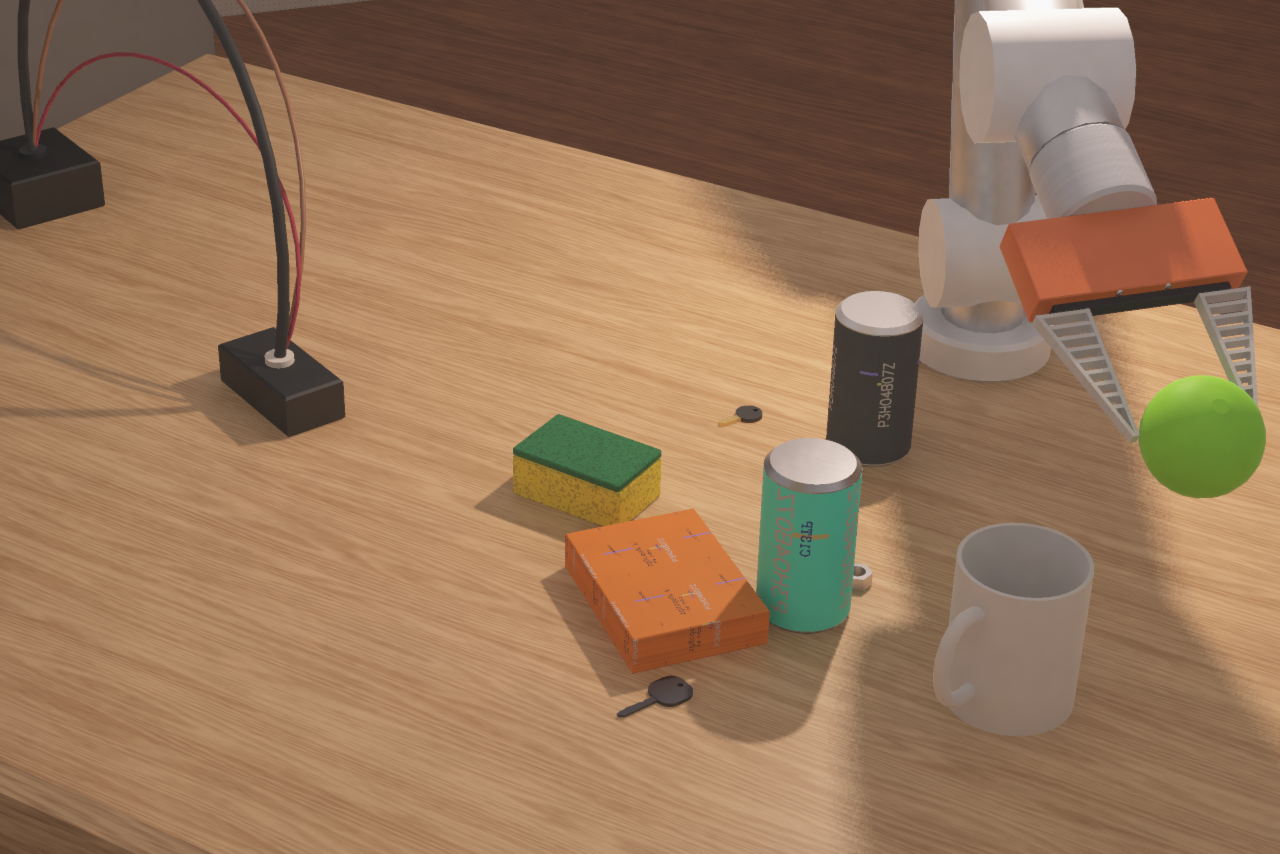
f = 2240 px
Q: How far away does the mug @ (x=1011, y=638) sit from the point where this was shot?
1. 1.40 m
2. 8.67 m
3. 4.73 m
4. 2.58 m
A: 1. 1.40 m
Q: At what distance from the camera does the can @ (x=874, y=376) appear?
1. 1.14 m
2. 1.67 m
A: 2. 1.67 m
Q: Could you tell me how far apart the sponge @ (x=586, y=471) and the key @ (x=744, y=415) really are?
1. 0.94 m
2. 0.19 m
3. 0.43 m
A: 2. 0.19 m
Q: hey which is further back, the point at (x=1150, y=776) or the key @ (x=744, y=415)
1. the point at (x=1150, y=776)
2. the key @ (x=744, y=415)
A: 2. the key @ (x=744, y=415)
